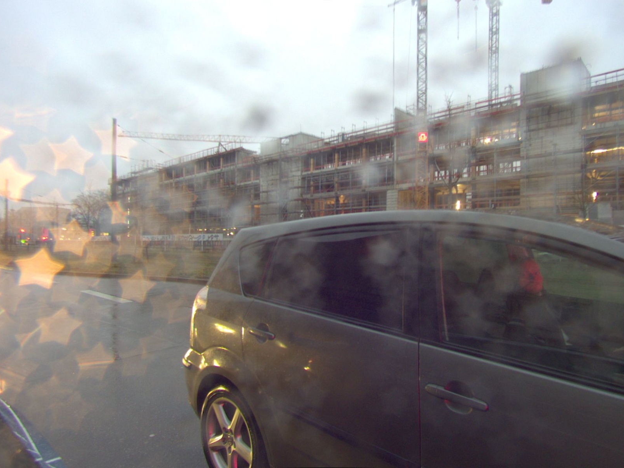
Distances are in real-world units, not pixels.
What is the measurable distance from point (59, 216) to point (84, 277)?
28.6 meters

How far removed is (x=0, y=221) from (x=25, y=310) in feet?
213

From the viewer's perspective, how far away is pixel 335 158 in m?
60.5

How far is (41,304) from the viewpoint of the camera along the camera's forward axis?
30.0ft

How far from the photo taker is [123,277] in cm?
1426

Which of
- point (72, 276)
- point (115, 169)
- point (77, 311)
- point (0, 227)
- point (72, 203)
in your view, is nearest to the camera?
point (77, 311)

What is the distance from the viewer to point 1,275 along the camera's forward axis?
17.1m

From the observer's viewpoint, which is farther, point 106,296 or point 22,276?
point 22,276

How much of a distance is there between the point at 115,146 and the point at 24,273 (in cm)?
1300

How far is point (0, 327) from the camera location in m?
6.92

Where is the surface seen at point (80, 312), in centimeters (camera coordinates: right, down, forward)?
(-461, 153, 800)

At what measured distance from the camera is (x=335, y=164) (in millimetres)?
60350

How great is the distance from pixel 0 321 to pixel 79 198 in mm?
26563

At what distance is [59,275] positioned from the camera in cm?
1599

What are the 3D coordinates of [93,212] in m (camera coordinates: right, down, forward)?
(-17.17, -1.63, 31.44)

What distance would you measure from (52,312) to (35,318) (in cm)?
43

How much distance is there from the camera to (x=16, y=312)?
27.0 ft

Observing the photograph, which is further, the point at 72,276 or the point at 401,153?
the point at 401,153

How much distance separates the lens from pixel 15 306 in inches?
354

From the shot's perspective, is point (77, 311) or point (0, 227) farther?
point (0, 227)

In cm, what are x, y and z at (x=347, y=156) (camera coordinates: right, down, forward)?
(603, -1263, 6488)

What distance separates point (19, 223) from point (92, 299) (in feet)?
178

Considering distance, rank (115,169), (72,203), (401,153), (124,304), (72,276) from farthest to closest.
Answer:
(401,153), (72,203), (115,169), (72,276), (124,304)
